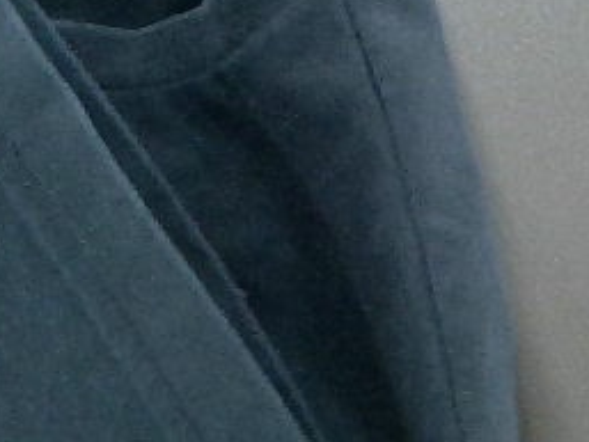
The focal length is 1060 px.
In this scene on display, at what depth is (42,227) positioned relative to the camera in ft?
0.69

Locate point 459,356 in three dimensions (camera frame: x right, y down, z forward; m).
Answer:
(0.030, 0.024, 0.190)

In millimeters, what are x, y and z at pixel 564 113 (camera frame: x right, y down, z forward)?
(58, -23, 223)

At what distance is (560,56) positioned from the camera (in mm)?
225

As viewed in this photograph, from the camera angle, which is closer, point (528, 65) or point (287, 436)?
point (287, 436)

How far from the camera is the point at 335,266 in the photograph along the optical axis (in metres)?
0.21

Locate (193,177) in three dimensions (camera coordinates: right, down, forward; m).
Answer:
(-0.021, -0.009, 0.228)

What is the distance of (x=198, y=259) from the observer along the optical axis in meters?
0.22

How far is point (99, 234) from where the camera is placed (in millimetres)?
204

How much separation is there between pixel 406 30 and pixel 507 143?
3.5 centimetres

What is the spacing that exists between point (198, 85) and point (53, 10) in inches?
1.57

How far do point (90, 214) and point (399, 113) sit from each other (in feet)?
0.20

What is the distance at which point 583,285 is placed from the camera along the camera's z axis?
8.60 inches

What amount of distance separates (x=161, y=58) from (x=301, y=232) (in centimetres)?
4.9

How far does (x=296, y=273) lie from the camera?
8.65 inches

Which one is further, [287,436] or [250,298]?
[250,298]

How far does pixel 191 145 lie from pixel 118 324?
0.04 metres

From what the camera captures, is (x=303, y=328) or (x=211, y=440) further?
(x=303, y=328)

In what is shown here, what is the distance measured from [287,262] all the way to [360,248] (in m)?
0.02

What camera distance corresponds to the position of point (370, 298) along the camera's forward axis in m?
0.21

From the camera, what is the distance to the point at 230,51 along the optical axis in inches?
8.85
